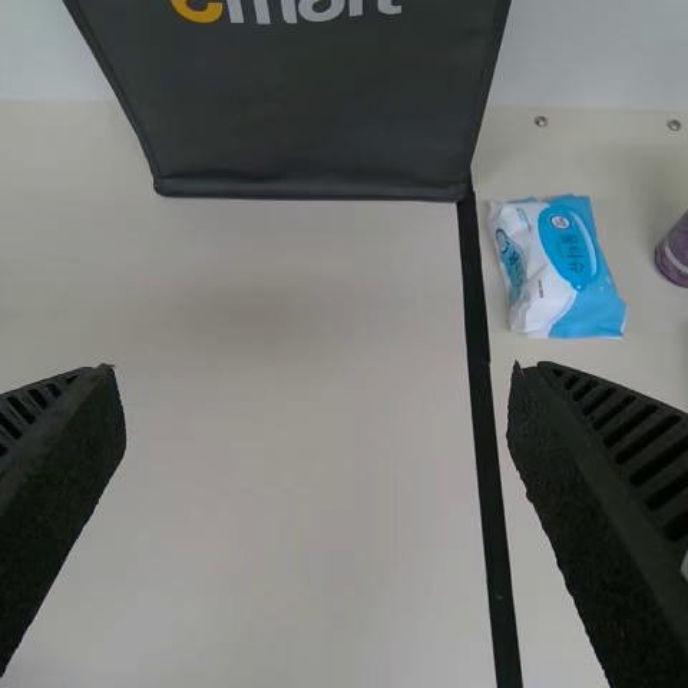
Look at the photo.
1. After a quarter turn to the right, which edge would the wipes pack at (564, 297) be closer to, the bottom or top? Format: JSON
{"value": "bottom"}
2. Suppose the wipes pack at (564, 297) gets bumped leftward in the photo. Does that move it toward the centre? Format: JSON
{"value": "yes"}
